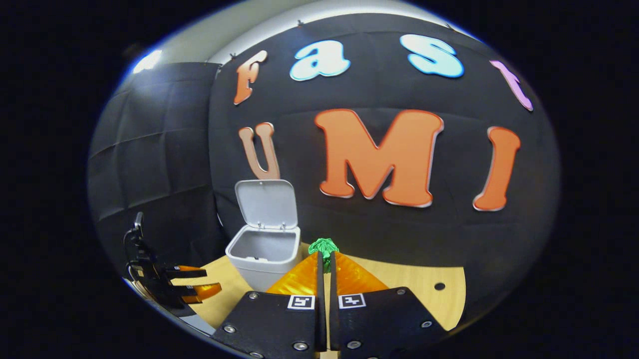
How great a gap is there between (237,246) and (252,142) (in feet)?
1.587

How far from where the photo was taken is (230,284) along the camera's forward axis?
440 millimetres

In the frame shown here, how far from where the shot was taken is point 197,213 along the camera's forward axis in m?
0.742

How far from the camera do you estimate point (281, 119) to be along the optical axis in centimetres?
51.8

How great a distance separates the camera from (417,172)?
0.369 metres

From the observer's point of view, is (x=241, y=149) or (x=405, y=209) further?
(x=241, y=149)

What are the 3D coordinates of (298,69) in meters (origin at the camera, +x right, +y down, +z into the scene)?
(-0.078, -0.465, 0.431)

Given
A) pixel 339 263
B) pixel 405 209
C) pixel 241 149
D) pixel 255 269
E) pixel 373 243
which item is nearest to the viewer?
pixel 339 263

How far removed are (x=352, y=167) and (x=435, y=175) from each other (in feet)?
0.785

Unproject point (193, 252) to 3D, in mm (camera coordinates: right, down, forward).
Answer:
(-778, 480, 667)

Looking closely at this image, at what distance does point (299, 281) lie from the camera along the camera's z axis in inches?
3.39

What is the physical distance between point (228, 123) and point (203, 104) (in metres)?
0.344

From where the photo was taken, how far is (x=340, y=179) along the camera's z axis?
0.484 metres

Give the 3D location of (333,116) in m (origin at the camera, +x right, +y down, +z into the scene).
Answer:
(0.039, -0.217, 0.420)

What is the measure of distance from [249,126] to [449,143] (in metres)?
0.729

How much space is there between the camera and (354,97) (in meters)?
0.381

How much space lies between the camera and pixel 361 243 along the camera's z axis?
543 millimetres

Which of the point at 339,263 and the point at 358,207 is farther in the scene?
the point at 358,207

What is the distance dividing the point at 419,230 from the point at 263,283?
1.707ft

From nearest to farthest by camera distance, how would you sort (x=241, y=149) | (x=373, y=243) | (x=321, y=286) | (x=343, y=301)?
(x=343, y=301)
(x=321, y=286)
(x=373, y=243)
(x=241, y=149)

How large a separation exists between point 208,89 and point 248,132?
2.061 feet

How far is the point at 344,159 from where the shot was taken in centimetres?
45.4

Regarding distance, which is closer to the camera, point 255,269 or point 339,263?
point 339,263
